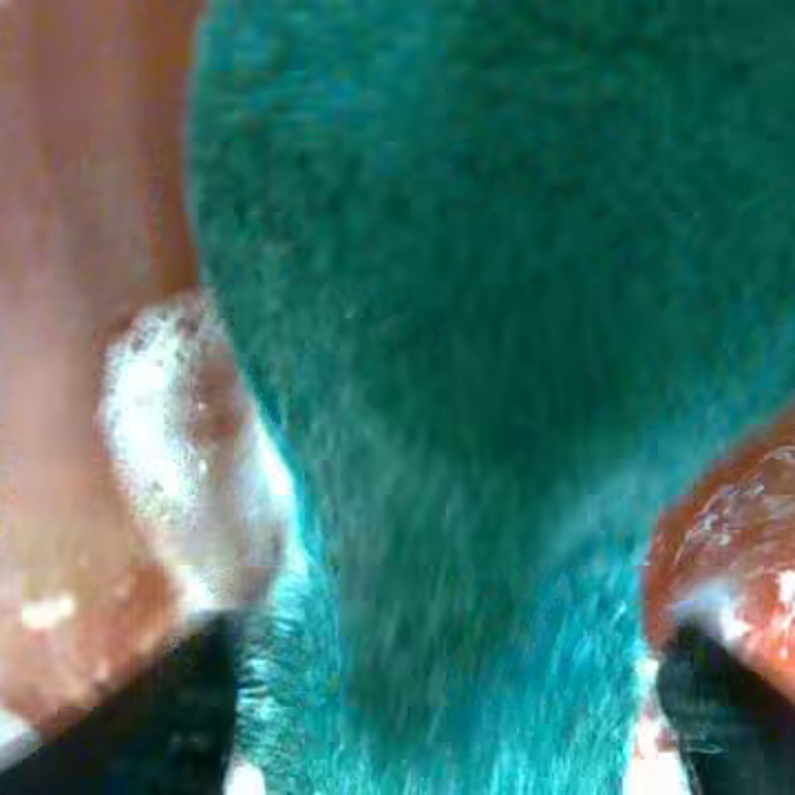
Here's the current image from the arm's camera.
Query: What distance separates the green sponge near column 570, row 213 from the camera?
1. 1.1 inches
2. 3.0 inches
3. 1.8 inches
Result: 2
Query: What's the planar correction from the current tool axis to the green sponge near column 570, row 213?
1. 0.5 inches to the right and 2.2 inches up
2. 0.5 inches to the right and 2.2 inches down
Result: 1
